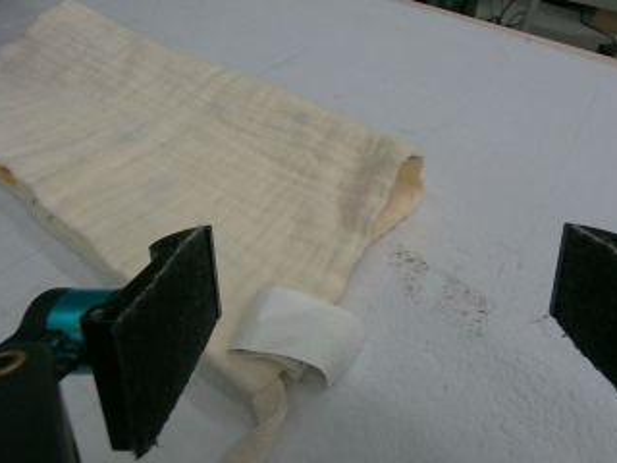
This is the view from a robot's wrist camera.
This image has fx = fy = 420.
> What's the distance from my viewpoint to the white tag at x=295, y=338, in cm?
14.8cm.
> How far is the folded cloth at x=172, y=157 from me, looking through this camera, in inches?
9.2in.
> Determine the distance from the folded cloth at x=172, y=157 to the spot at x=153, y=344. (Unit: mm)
About 177mm, straight-line.
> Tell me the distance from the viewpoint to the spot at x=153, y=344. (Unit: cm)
Somewhere near 7.5cm.
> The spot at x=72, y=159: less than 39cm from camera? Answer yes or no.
yes
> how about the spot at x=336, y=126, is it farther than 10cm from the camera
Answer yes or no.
yes
